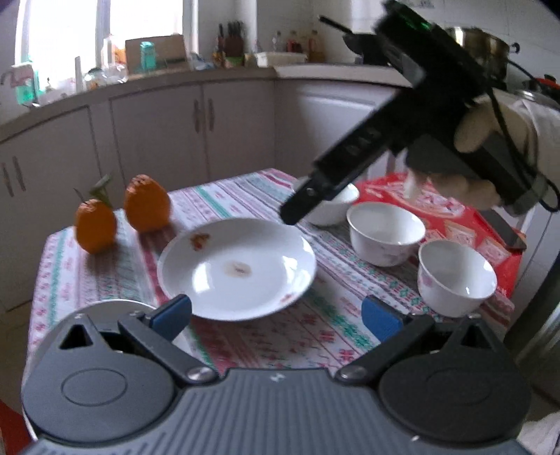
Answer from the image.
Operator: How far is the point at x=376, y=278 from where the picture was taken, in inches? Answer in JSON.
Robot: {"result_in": 12.3}
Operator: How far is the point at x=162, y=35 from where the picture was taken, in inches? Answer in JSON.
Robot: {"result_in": 40.7}
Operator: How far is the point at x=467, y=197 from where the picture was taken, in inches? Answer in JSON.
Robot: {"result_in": 6.2}
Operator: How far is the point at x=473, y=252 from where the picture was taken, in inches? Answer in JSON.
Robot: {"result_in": 10.6}
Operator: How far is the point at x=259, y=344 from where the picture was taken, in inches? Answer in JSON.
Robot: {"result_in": 9.3}
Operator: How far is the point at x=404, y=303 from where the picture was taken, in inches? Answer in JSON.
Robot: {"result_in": 10.8}
